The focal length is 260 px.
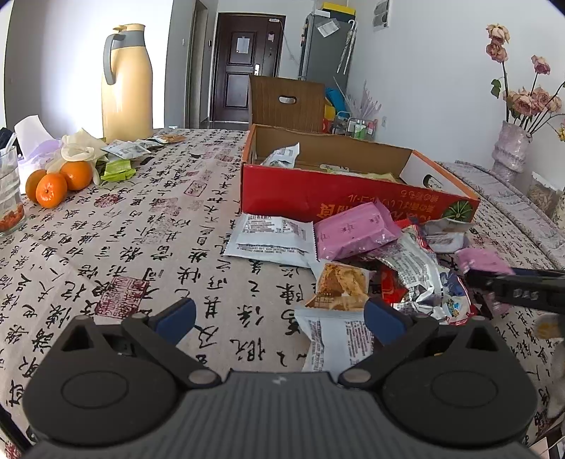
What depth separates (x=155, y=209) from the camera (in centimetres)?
29.7

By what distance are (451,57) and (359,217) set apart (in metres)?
1.421

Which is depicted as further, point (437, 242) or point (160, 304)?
point (437, 242)

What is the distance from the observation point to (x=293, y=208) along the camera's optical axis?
28.7 centimetres

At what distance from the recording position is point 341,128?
7.031ft

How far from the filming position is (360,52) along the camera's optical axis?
2.227 metres

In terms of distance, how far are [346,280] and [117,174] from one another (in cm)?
35.9

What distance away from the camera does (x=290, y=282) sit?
0.225 metres

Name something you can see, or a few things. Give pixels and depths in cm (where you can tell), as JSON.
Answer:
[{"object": "cream thermos jug", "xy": [127, 81], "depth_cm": 45.4}, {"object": "brown carton", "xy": [286, 98], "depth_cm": 113.2}, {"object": "red cardboard box", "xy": [353, 192], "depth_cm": 27.6}, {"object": "white packet", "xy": [339, 340], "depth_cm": 15.5}, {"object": "glass jar", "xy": [9, 197]}]

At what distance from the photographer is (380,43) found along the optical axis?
1729mm

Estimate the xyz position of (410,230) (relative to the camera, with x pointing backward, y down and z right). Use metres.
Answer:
(-0.254, -0.005, 0.135)

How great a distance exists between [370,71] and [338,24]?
0.914m

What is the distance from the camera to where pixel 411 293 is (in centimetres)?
17.2

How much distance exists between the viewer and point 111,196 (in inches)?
12.35

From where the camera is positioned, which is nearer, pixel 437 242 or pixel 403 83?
pixel 437 242

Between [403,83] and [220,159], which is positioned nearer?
[220,159]

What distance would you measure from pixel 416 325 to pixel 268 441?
68 millimetres

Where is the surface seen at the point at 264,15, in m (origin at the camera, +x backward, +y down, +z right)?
(-3.366, -3.772, -0.283)
